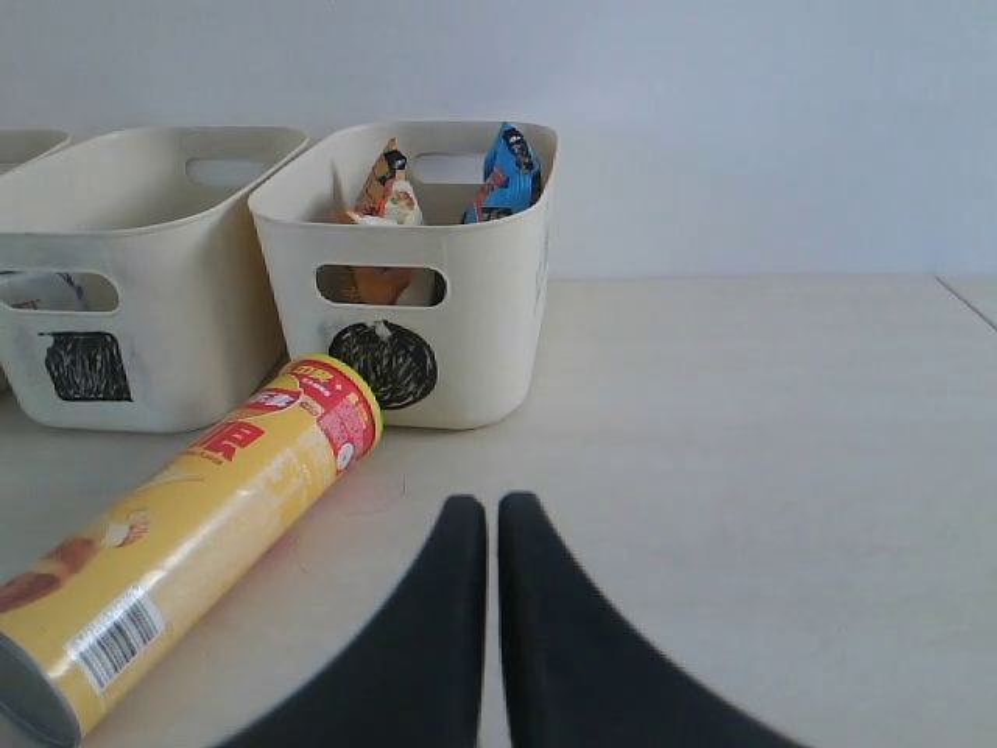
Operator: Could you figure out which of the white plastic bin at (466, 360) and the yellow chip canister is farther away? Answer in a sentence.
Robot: The white plastic bin sits farther back.
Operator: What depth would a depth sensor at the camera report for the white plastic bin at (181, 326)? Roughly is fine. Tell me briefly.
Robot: 46 centimetres or so.
